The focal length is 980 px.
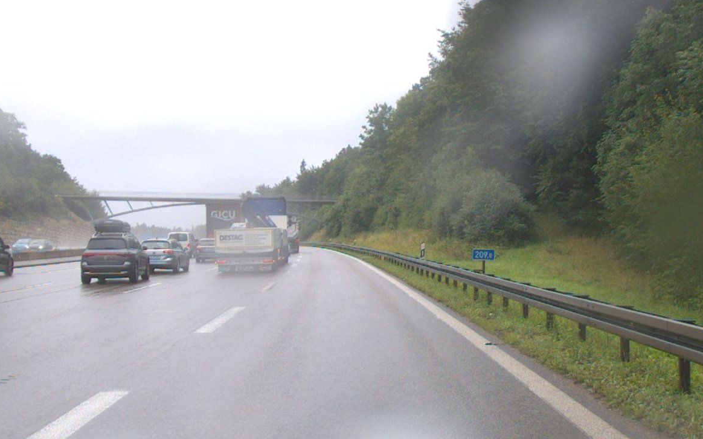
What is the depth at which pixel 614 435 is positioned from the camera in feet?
24.5

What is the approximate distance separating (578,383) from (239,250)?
33074 mm

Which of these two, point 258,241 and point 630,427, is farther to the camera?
point 258,241

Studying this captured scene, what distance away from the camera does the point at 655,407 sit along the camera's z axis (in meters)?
8.17

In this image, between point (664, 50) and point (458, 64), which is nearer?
point (664, 50)

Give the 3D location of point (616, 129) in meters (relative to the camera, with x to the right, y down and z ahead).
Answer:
(12.46, -4.02, 45.48)

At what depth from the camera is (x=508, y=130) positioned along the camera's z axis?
229ft

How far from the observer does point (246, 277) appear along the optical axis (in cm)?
4243

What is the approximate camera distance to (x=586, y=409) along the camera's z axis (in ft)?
28.4

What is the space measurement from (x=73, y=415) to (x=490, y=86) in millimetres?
64642

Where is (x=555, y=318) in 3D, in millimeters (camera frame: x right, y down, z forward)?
(3077, 1416, 14557)

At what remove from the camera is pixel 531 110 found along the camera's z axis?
6588 cm

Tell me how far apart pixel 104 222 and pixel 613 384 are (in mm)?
26055

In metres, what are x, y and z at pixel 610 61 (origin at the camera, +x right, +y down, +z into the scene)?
(12.67, -7.38, 47.47)

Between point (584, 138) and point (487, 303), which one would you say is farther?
point (584, 138)

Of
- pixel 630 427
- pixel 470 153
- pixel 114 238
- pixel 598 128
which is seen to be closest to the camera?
pixel 630 427

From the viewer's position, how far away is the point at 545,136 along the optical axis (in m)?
61.3

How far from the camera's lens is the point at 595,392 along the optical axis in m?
9.67

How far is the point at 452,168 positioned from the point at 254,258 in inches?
927

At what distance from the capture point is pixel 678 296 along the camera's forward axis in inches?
961

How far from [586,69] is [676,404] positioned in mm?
45248

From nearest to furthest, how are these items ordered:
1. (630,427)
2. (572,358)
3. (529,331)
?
(630,427) → (572,358) → (529,331)

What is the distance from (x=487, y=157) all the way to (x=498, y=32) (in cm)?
979
